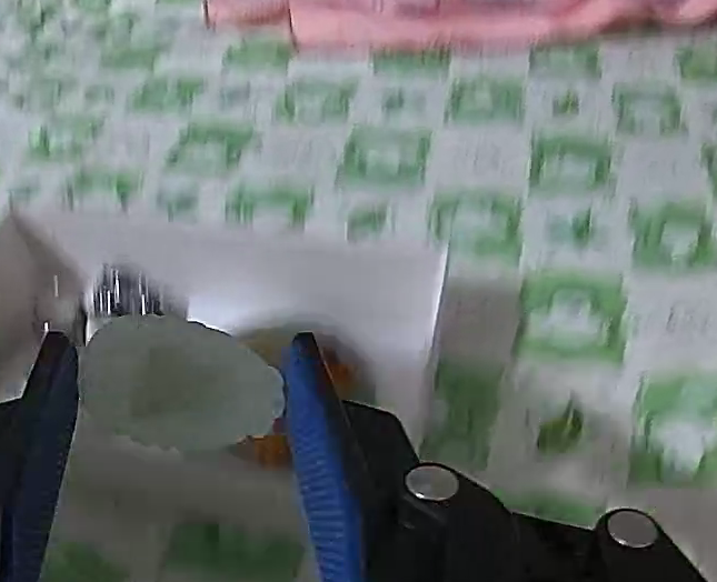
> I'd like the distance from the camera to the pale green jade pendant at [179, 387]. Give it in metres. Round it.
0.13 m
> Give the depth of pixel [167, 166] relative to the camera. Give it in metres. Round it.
0.34 m
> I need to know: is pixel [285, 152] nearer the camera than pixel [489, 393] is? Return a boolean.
False
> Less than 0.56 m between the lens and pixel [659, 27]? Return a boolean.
True
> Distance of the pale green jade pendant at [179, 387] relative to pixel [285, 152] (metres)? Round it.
0.23 m
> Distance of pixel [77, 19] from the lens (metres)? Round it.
0.48 m
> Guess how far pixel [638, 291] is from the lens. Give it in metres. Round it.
0.26 m
